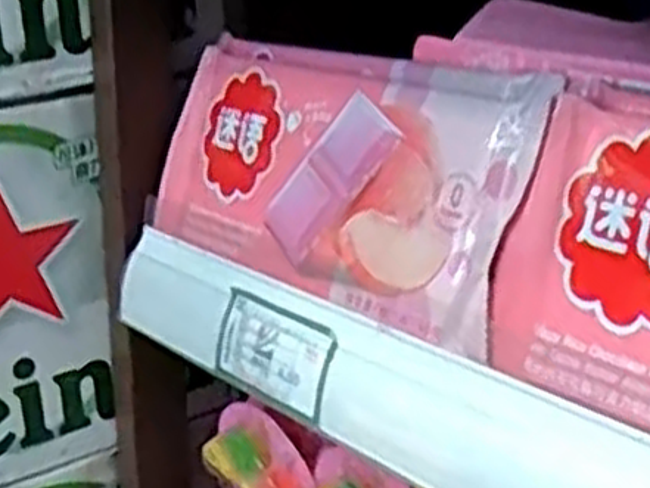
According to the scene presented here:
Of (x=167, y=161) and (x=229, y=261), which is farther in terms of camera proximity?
(x=167, y=161)

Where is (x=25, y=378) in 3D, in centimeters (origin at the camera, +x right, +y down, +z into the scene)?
(-13.8, 6.2, 48.8)

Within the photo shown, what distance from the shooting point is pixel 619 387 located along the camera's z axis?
295 mm

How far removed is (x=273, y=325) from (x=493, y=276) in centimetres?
9.9

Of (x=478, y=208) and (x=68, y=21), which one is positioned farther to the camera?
(x=68, y=21)

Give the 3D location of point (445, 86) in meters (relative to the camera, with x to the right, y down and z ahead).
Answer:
(0.041, -0.053, 0.373)

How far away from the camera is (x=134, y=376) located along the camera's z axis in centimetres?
51.9

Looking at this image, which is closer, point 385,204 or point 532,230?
point 532,230

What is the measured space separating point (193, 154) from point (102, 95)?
5.2 centimetres

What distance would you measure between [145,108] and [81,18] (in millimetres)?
49

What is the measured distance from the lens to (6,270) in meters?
0.476

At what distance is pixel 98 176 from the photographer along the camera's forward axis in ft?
1.630

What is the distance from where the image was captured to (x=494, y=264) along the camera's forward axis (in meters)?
0.333

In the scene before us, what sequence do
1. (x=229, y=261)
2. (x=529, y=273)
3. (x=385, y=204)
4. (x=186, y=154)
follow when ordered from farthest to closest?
(x=186, y=154) > (x=229, y=261) > (x=385, y=204) > (x=529, y=273)

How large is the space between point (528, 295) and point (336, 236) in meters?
0.088

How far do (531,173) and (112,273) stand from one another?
0.227 m

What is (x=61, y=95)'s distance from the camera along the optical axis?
48.8 cm

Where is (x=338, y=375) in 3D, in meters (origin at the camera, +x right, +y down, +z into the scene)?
(0.005, 0.045, 0.373)

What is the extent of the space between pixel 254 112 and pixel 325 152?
0.168 feet

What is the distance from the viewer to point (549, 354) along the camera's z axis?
0.315m

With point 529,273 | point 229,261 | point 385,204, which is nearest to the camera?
point 529,273

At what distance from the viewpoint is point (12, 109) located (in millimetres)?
475

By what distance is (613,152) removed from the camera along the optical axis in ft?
0.986
